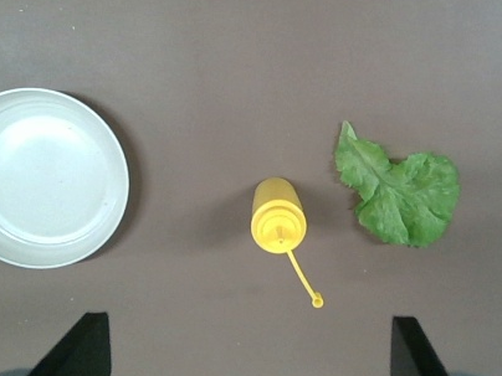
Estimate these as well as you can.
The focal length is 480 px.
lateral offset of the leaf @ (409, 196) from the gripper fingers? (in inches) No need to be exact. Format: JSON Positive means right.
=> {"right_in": 6}
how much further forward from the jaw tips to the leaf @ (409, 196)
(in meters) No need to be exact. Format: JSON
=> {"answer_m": 0.38}
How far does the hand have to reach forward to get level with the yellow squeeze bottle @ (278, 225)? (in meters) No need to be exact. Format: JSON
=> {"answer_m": 0.24}
